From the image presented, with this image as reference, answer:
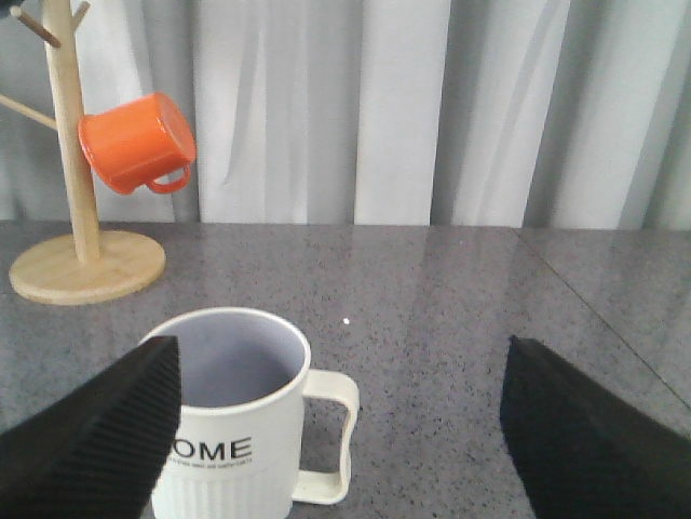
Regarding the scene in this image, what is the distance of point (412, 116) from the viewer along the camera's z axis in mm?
586

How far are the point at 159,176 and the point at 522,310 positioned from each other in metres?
0.349

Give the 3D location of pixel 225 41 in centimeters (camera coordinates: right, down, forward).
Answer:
(-11.8, -20.7, 54.1)

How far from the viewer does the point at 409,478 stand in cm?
31.7

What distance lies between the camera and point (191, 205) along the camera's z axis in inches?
25.12

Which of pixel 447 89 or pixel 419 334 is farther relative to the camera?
pixel 447 89

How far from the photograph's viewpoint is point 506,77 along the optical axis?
1.902 feet

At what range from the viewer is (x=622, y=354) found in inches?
17.44

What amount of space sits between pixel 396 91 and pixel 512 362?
503 mm

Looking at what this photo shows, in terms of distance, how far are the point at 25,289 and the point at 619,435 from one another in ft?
1.618

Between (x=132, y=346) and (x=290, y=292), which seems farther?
(x=290, y=292)

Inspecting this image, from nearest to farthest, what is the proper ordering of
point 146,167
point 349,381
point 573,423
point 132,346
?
point 573,423 → point 349,381 → point 132,346 → point 146,167

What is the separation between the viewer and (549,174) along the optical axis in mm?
675

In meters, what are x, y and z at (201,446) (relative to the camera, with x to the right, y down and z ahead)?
(-0.060, 0.085, 0.228)

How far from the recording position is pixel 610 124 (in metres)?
0.627

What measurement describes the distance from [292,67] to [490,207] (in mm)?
290

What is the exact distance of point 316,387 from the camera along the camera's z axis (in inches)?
10.05

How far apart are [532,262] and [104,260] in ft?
1.454

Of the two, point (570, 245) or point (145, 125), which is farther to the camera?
point (570, 245)

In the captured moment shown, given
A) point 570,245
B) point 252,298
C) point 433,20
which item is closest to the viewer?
point 252,298

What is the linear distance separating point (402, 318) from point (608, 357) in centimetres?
17.0

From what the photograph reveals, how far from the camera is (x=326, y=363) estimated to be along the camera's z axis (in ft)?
1.337

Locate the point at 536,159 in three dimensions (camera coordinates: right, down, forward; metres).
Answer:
(0.232, -0.104, 0.637)
